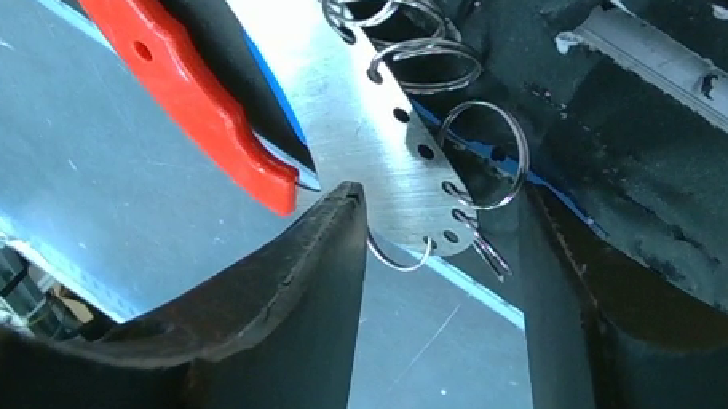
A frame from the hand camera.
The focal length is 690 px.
Knock the red curved grip @ (133, 16) into the silver strip @ (300, 0): which way does the silver strip @ (300, 0) go on camera, right or left? Answer: right
Seen from the wrist camera, if the red curved grip @ (133, 16) were carried over to a box held by the gripper, which way would the red curved grip @ (133, 16) move, left or right? Answer: right
